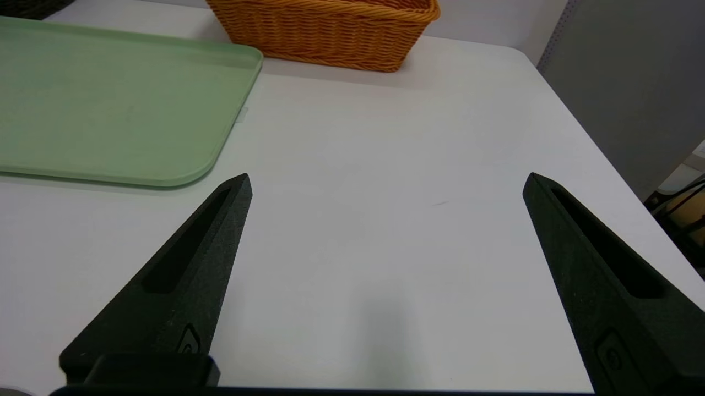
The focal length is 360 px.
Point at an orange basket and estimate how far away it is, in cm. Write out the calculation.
Position in the image: (353, 33)
Endpoints: (228, 35), (419, 35)
Apparent size = 419 - 228 = 191 px
Real size ≈ 24.1 cm
Depth = focal length * real size / apparent size = 360 * 24.1 / 191 = 45.4 cm
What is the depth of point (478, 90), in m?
0.473
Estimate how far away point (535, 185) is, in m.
0.112
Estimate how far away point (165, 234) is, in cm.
25.0
